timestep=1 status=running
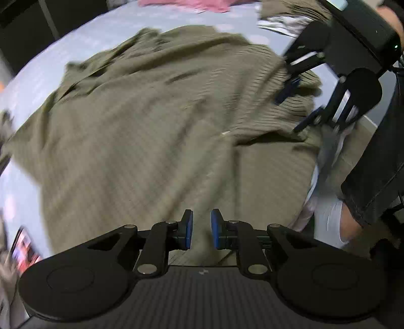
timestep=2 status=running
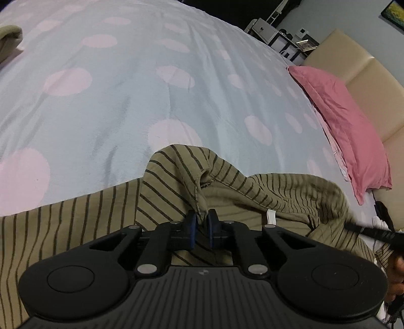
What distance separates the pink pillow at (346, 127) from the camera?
I'd estimate 0.476 m.
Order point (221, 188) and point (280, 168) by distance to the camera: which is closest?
Closer: point (221, 188)
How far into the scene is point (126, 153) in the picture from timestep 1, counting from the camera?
Point (126, 153) in the picture from timestep 1 sits about 0.262 m away.
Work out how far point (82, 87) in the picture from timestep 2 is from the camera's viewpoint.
Roughly 0.163 m.
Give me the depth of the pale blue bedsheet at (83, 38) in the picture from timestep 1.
About 0.489 m from the camera.
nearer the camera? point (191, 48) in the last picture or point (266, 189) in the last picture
The nearer one is point (266, 189) in the last picture.
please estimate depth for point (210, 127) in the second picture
That's 0.233 m.
